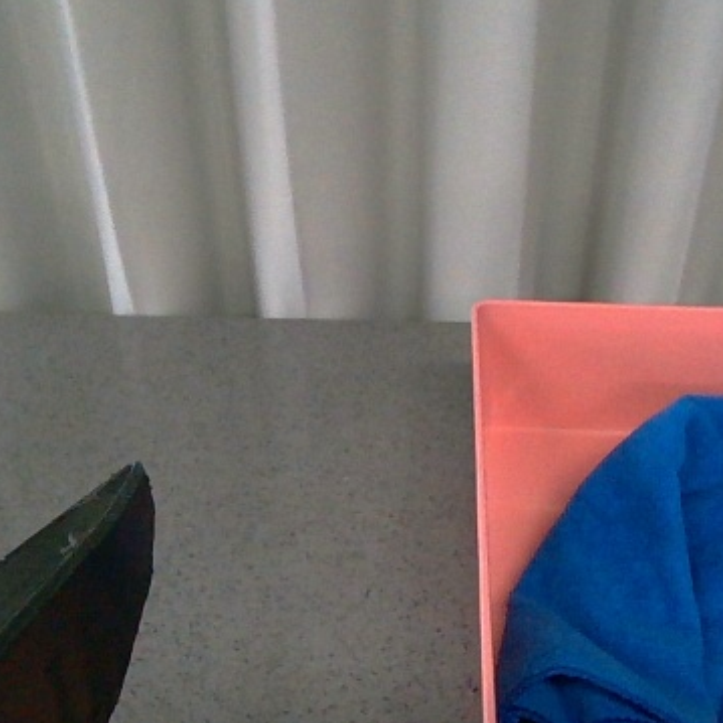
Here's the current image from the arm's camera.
What 3D move, in the hand's own frame, puts the fingertips on the towel at [655, 595]?
a: 12 cm right, 27 cm down and 21 cm forward b: 12 cm left, 27 cm down and 21 cm forward c: 12 cm left, 27 cm up and 21 cm forward d: 12 cm right, 27 cm up and 21 cm forward
a
